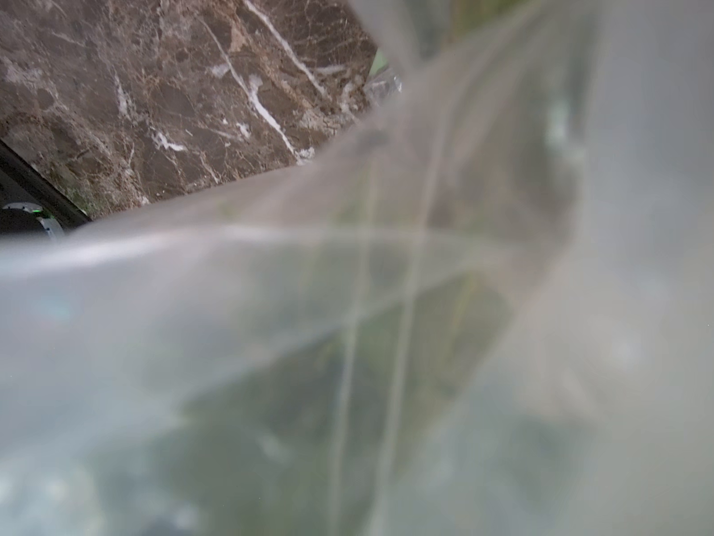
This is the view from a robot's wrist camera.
pixel (24, 223) depth value (cm): 27.8
camera-to-pixel (380, 73) distance (cm): 20.5
viewer distance to pixel (163, 54) (cm): 23.5
extra camera distance pixel (260, 414) compared to pixel (321, 53) (cm): 5.3
depth of pixel (47, 190) (cm): 29.1
point-to-point distance pixel (163, 54)–pixel (321, 53) (cm): 12.7
pixel (352, 65) range from camera (cm): 20.9
